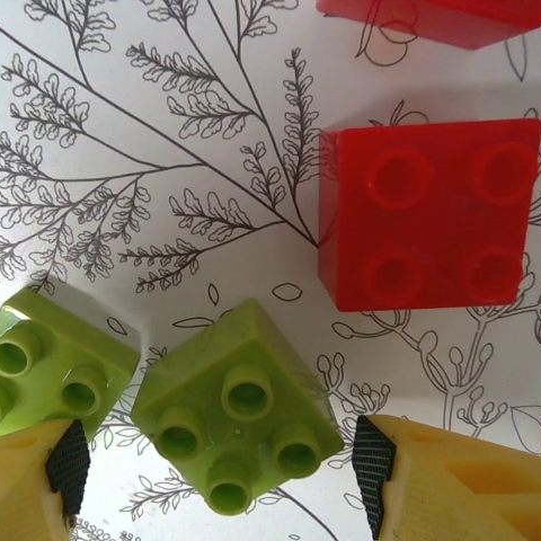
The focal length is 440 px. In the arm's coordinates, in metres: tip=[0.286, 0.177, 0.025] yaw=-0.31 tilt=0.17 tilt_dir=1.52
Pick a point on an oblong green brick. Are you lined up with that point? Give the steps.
Oblong green brick: at (27, 378)
Spot straight below the gripper: (221, 437)
Error right in the picture ≈ -0.043 m
Error up in the picture ≈ 0.012 m
Picture right, in the arm's axes = (cos(yaw), sin(yaw)) = (cos(-0.31), sin(-0.31)) = (0.952, -0.305)
Picture up, in the arm's axes = (-sin(yaw), cos(yaw)) = (0.305, 0.952)
Move = error right × picture right + error up × picture up = -0.043 × (0.952, -0.305) + 0.012 × (0.305, 0.952) = (-0.037, 0.025) m
New position = tip + move = (0.286, 0.177) + (-0.037, 0.025) = (0.249, 0.202) m
Length of the move = √((-0.037)² + 0.025²) = 0.045 m
Lined up (within 0.02 m)? 0.045 ≥ 0.02, so no
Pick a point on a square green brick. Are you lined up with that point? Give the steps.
Square green brick: at (236, 417)
Spot straight below the gripper: (221, 437)
Error right in the picture ≈ 0.003 m
Error up in the picture ≈ 0.011 m
Picture right, in the arm's axes = (cos(yaw), sin(yaw)) = (cos(-0.31), sin(-0.31)) = (0.952, -0.305)
Picture up, in the arm's axes = (-sin(yaw), cos(yaw)) = (0.305, 0.952)
Move = error right × picture right + error up × picture up = 0.003 × (0.952, -0.305) + 0.011 × (0.305, 0.952) = (0.006, 0.010) m
New position = tip + move = (0.286, 0.177) + (0.006, 0.010) = (0.292, 0.187) m
Length of the move = √(0.006² + 0.010²) = 0.012 m
Lined up (within 0.02 m)? 0.012 < 0.02, so yes
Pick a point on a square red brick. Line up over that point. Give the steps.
Square red brick: at (433, 214)
Spot straight below the gripper: (221, 437)
Error right in the picture ≈ 0.034 m
Error up in the picture ≈ 0.049 m
Picture right, in the arm's axes = (cos(yaw), sin(yaw)) = (cos(-0.31), sin(-0.31)) = (0.952, -0.305)
Picture up, in the arm's axes = (-sin(yaw), cos(yaw)) = (0.305, 0.952)
Move = error right × picture right + error up × picture up = 0.034 × (0.952, -0.305) + 0.049 × (0.305, 0.952) = (0.047, 0.036) m
New position = tip + move = (0.286, 0.177) + (0.047, 0.036) = (0.333, 0.213) m
Length of the move = √(0.047² + 0.036²) = 0.059 m
Lined up before moving (within 0.02 m)? 0.059 ≥ 0.02, so no
